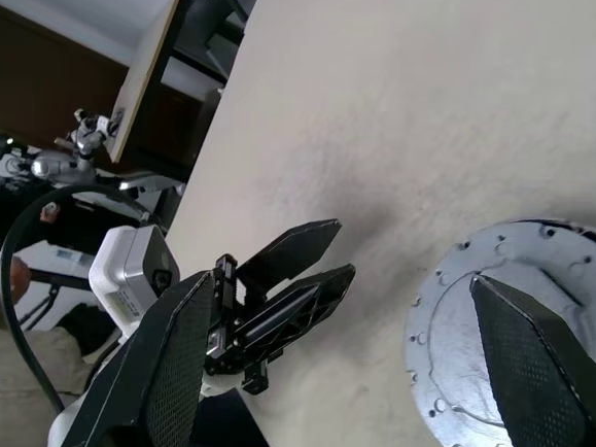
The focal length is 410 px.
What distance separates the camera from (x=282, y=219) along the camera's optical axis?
36.9 centimetres

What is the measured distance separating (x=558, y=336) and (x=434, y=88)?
217 mm

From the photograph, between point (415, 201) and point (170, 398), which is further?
point (415, 201)

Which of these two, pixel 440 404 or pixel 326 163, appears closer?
pixel 440 404

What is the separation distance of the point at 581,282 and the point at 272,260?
0.155 meters

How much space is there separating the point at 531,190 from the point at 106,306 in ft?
0.708

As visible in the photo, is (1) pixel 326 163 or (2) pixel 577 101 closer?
(2) pixel 577 101

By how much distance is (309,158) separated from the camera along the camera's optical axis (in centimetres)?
36.4

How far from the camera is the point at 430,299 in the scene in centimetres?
17.0

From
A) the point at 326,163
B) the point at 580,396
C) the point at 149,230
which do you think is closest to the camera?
the point at 580,396

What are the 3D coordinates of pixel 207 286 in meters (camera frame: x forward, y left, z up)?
(0.098, 0.022, -0.015)

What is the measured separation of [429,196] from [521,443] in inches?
6.75

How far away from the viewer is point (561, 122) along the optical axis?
184 mm

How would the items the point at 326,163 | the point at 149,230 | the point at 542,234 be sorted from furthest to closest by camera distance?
the point at 326,163, the point at 149,230, the point at 542,234

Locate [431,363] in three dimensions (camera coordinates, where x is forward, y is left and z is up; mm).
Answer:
(159, -53, -55)

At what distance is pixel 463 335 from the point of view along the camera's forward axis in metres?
0.152

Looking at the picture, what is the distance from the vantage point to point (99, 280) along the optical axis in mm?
199

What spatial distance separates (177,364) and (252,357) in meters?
0.147

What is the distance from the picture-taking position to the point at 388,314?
0.234 m

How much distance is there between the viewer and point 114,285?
19.9 centimetres

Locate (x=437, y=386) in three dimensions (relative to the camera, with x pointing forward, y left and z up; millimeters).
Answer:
(154, -53, -62)

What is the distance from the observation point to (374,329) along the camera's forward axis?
0.239 metres

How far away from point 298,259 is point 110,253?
103mm
